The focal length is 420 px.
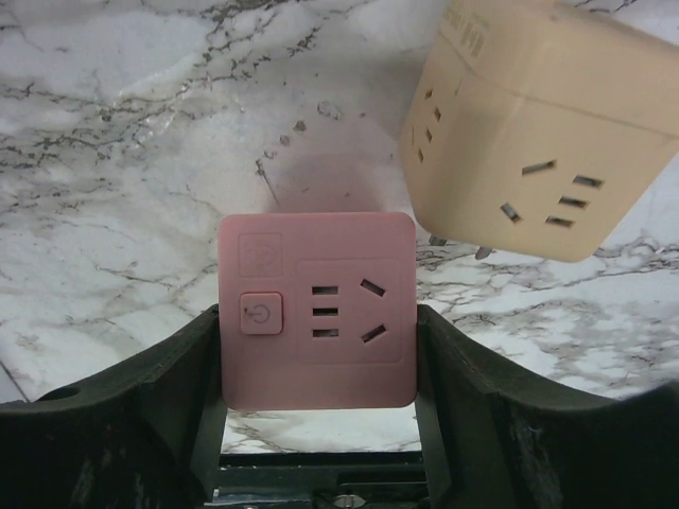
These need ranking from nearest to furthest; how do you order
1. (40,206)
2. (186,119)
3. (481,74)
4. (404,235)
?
(481,74) < (404,235) < (186,119) < (40,206)

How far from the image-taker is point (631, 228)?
7.33 inches

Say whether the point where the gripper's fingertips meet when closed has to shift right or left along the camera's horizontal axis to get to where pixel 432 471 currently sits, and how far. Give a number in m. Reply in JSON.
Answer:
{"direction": "right", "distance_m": 0.031}

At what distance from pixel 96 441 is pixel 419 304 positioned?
97mm

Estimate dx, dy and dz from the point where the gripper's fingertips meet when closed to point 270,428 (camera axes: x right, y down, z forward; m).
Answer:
(-0.047, 0.105, 0.151)

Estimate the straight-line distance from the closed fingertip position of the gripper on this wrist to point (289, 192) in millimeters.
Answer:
53

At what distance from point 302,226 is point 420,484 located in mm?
322

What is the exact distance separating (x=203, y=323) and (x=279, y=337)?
22 mm

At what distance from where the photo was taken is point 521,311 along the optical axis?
221mm

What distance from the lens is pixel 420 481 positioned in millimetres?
355

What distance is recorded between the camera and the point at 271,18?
128 mm

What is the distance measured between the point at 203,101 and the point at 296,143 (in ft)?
0.12

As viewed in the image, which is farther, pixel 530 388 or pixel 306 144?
pixel 306 144

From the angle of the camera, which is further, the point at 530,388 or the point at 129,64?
the point at 129,64

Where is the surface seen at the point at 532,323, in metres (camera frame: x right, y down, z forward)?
(0.104, 0.037, 0.228)

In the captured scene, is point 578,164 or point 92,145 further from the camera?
point 92,145

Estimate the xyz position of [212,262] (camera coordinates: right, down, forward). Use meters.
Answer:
(-0.061, 0.002, 0.194)

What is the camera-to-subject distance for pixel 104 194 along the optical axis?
0.553 feet

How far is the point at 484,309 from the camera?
21.9cm

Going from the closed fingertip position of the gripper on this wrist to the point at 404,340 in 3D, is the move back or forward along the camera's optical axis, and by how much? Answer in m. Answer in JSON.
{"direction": "back", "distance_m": 0.027}

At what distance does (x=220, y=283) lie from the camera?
0.398 ft

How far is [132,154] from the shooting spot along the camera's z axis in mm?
158

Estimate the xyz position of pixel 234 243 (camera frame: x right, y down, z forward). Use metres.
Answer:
(-0.031, -0.004, 0.120)

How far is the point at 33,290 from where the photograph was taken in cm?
20.4

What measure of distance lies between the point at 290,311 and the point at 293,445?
0.24 metres

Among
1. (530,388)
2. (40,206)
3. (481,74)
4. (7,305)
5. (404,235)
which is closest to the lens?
(530,388)
